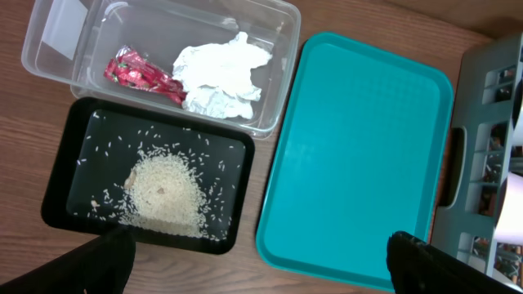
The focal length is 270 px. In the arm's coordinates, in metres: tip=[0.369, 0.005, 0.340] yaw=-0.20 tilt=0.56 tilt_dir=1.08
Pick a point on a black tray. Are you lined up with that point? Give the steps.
Black tray: pixel (80, 179)
Spot straight below the gripper: (223, 184)
Offset right in the image ≈ -0.216 m
Offset up in the image ≈ 0.007 m
Image right, in the arm's axes = (cos(yaw), sin(yaw)) = (cos(-0.20), sin(-0.20)) = (0.980, -0.199)
Image up, in the arm's axes = (-sin(yaw), cos(yaw)) = (0.199, 0.980)
Move = offset right × image right + offset up × image up = -0.216 × (0.980, -0.199) + 0.007 × (0.199, 0.980) = (-0.210, 0.050) m
Goal = tip + move = (0.369, 0.005) + (-0.210, 0.050) = (0.159, 0.055) m
Distance to move = √((-0.210)² + 0.050²) = 0.216 m
Lined up (within 0.02 m)? 0.216 ≥ 0.02, so no
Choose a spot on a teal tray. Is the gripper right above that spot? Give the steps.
Teal tray: pixel (355, 172)
Spot straight below the gripper: (223, 184)
Offset right in the image ≈ 0.231 m
Offset up in the image ≈ 0.021 m
Image right, in the arm's axes = (cos(yaw), sin(yaw)) = (cos(-0.20), sin(-0.20)) = (0.980, -0.199)
Image up, in the arm's axes = (-sin(yaw), cos(yaw)) = (0.199, 0.980)
Move = offset right × image right + offset up × image up = 0.231 × (0.980, -0.199) + 0.021 × (0.199, 0.980) = (0.231, -0.025) m
Goal = tip + move = (0.369, 0.005) + (0.231, -0.025) = (0.600, -0.020) m
Distance to move = √(0.231² + (-0.025)²) = 0.232 m
Lined up (within 0.02 m)? 0.232 ≥ 0.02, so no
